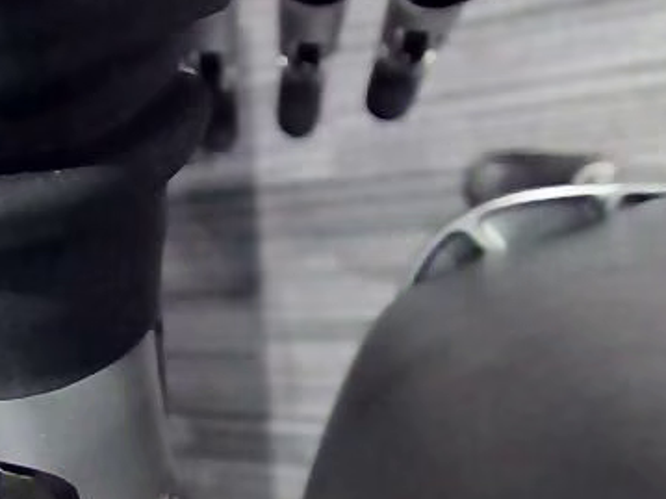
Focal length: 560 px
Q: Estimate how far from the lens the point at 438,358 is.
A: About 123 millimetres
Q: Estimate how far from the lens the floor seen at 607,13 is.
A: About 541 millimetres
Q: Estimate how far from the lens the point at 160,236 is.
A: About 72 millimetres
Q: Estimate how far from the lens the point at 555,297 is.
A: About 133 millimetres
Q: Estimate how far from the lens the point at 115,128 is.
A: About 57 millimetres
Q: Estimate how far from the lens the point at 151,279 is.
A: About 74 millimetres
